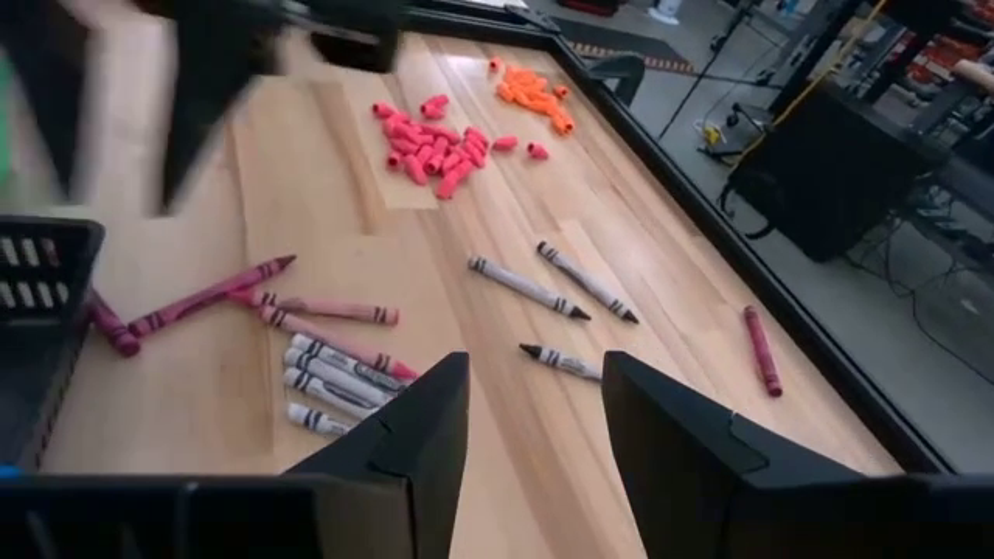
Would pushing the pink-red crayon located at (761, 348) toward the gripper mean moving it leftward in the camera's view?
yes
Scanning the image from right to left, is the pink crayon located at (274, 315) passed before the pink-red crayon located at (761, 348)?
no
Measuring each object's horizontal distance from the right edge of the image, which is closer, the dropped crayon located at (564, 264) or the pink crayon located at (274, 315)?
the dropped crayon
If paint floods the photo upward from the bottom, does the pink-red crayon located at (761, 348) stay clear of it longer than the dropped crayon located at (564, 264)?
no
